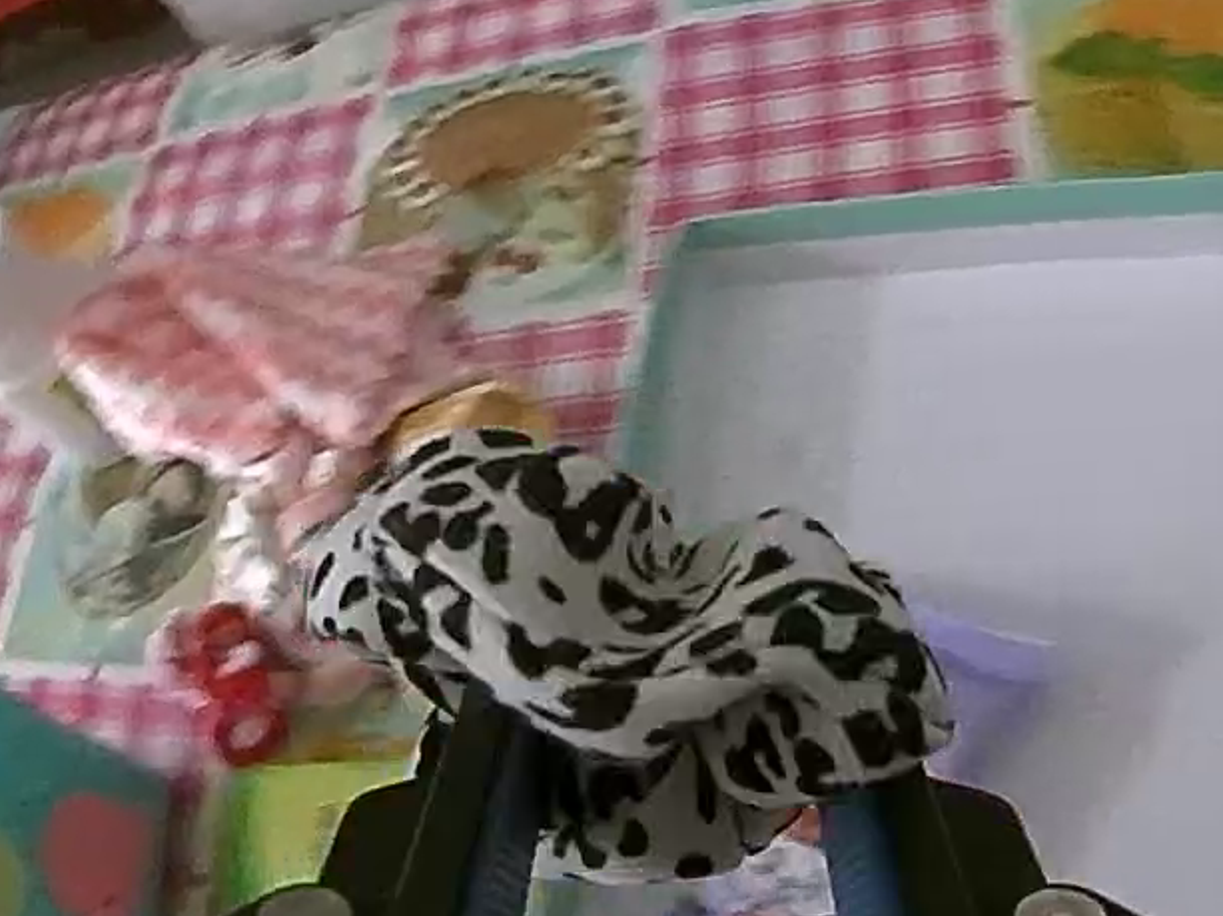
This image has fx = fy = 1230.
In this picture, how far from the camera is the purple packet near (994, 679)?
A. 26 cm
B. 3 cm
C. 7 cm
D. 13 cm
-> A.
